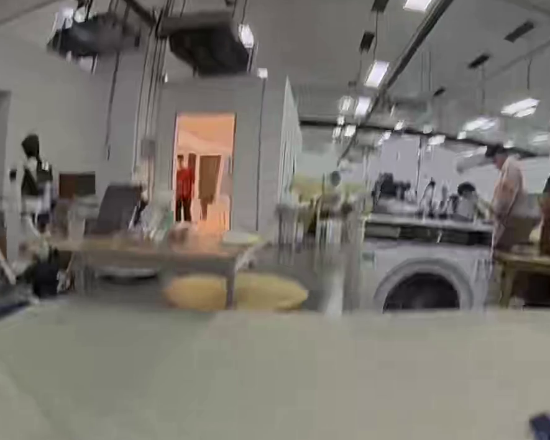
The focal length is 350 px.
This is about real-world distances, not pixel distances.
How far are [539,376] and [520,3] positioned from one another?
7466 mm

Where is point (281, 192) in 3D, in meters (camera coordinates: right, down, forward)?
(0.103, -0.488, 6.428)

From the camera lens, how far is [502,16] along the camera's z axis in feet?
18.25

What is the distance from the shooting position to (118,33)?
4.79 meters

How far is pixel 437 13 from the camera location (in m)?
3.99

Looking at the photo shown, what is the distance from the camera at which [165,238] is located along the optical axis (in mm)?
1278

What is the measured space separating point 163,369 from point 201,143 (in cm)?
603.2

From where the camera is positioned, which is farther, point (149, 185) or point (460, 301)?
point (149, 185)

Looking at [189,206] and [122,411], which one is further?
[189,206]

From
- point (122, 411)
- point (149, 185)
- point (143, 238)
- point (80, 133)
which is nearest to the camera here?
point (122, 411)

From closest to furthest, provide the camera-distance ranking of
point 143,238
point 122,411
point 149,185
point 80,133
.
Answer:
1. point 122,411
2. point 143,238
3. point 80,133
4. point 149,185

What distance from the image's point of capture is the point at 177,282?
1962 millimetres

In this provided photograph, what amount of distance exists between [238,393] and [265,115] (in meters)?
6.05

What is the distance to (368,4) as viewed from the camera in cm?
633.9

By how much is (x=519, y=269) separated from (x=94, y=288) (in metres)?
3.66

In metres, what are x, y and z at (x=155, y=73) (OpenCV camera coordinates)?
(-2.218, -2.660, 5.978)

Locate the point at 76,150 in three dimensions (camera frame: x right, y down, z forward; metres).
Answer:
(-3.134, -1.193, 5.097)

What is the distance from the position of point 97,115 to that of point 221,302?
530.6cm

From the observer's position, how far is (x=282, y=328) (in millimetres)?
915

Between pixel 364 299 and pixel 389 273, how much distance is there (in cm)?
14.8

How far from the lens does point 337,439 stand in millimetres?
432

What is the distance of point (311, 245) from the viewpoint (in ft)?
21.86

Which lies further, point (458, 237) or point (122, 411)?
point (458, 237)
